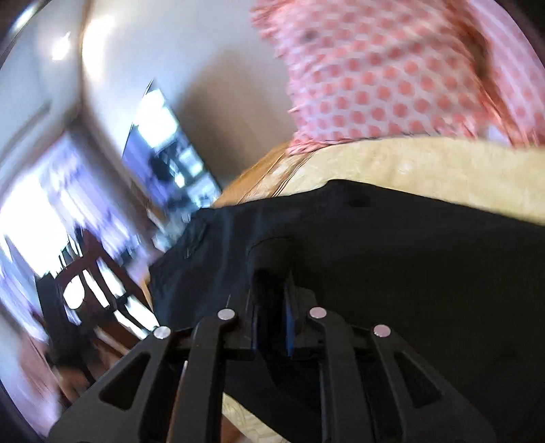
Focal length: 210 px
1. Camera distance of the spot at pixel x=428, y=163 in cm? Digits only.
21.6
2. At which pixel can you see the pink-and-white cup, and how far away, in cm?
not in view
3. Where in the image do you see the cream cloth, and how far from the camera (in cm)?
x=426, y=164, 21.9 centimeters
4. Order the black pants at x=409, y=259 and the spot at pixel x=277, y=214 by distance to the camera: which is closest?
black pants at x=409, y=259
